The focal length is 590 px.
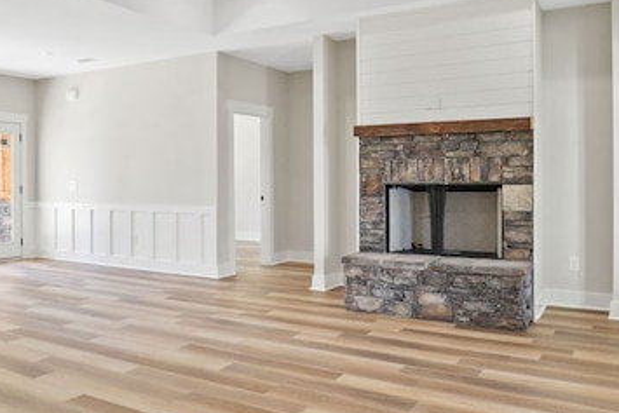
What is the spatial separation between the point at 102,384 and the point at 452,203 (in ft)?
11.6

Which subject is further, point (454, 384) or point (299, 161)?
point (299, 161)

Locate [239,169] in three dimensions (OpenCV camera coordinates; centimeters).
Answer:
(-132, -69, 1097)

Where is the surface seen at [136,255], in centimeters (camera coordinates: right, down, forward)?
(-222, 62, 749)

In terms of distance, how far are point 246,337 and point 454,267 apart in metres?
1.72

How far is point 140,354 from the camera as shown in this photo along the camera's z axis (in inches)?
153

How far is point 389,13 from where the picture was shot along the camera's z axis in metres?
5.34

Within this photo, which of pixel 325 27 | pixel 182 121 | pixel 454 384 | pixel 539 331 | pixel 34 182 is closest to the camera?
pixel 454 384

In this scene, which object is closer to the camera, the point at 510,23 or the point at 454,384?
the point at 454,384

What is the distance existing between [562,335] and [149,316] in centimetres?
319

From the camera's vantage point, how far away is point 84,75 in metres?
7.91

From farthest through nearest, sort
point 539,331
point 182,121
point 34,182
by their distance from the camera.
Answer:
point 34,182 → point 182,121 → point 539,331

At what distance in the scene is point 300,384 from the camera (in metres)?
3.42

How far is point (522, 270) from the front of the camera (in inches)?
184

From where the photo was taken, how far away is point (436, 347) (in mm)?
4175

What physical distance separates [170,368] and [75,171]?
17.2ft

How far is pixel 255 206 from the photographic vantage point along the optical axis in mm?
10925

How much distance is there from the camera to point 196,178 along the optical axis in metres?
6.98

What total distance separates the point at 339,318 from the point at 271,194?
10.7 feet

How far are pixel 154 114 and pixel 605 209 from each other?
5044mm

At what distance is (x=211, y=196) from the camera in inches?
270

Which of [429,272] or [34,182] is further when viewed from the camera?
[34,182]

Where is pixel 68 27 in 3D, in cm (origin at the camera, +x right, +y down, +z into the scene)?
(-237, -176, 554)
